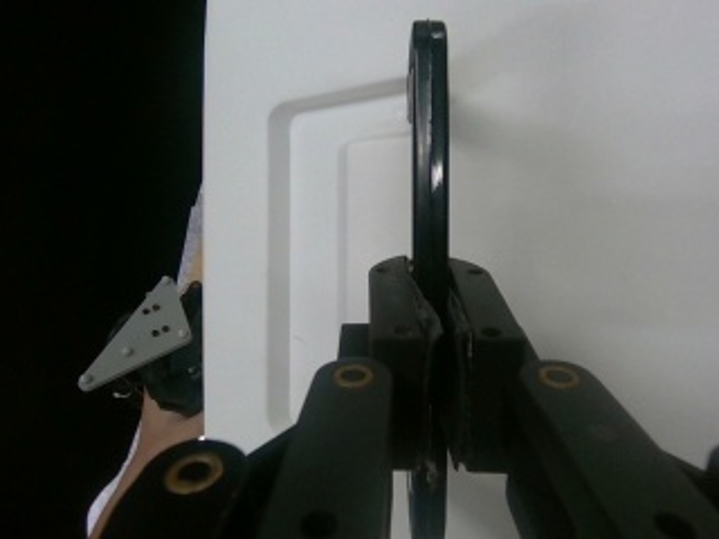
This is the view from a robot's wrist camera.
(1) Quick one: depth of pixel [165, 409]?
Solution: 14.3 inches.
(2) which is deeper pixel [30, 407] or pixel [176, 427]
Solution: Pixel [30, 407].
(3) Work out how far pixel [30, 407] is from pixel [192, 304].
Solution: 33.2 inches.
(4) At what distance from the camera does pixel [192, 304] appear?
Solution: 14.4 inches.
(5) I want to know how far pixel [176, 427] is from pixel [165, 409].
Solution: 0.8 inches.
